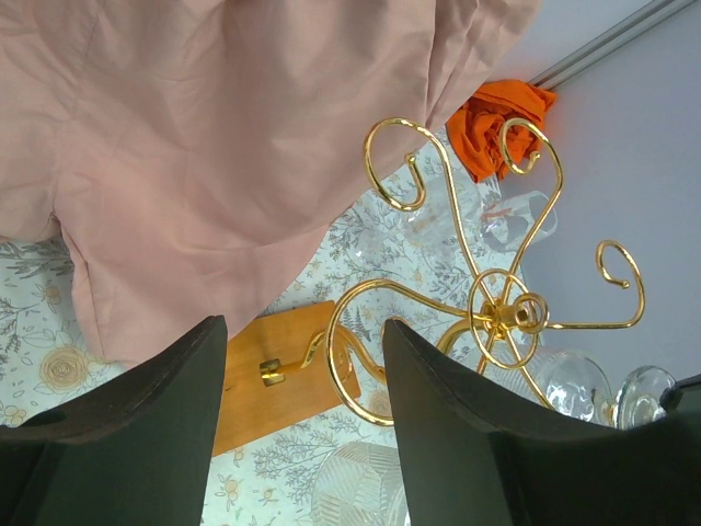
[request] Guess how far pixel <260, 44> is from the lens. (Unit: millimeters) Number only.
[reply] 271
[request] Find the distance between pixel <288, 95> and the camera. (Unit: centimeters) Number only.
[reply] 29.0
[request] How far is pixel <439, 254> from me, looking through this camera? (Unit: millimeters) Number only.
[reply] 744
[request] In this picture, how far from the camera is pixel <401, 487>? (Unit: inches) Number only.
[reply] 22.9
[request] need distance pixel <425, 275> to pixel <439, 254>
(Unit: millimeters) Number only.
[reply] 52
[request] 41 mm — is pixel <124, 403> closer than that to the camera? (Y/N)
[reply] N
